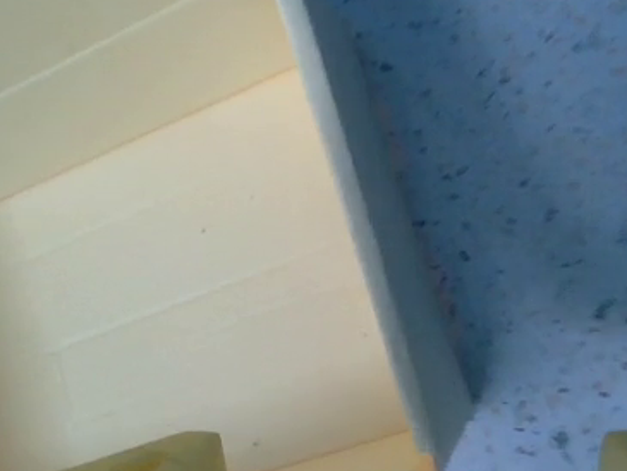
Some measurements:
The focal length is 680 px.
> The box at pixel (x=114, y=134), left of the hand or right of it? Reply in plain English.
To reach the box at pixel (x=114, y=134), the hand has to go left.
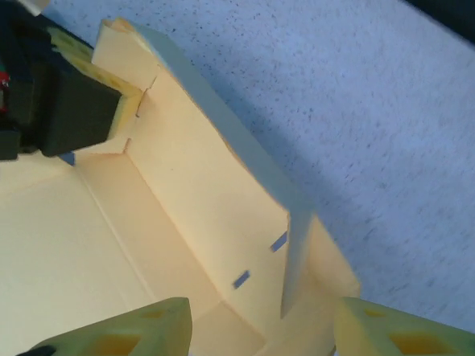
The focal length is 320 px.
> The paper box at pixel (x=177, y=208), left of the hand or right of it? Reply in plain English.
To reach the paper box at pixel (x=177, y=208), the hand has to go left.
